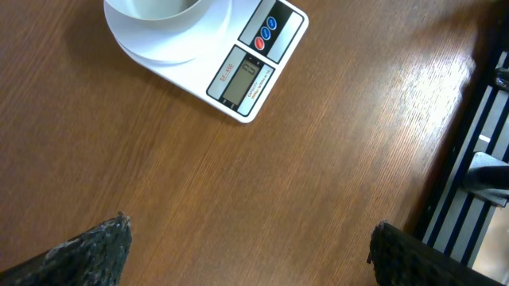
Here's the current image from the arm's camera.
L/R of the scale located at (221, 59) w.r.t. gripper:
left
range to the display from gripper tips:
24 centimeters
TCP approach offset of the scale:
24 centimeters
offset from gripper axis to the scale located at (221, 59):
4 centimeters to the left, 3 centimeters up
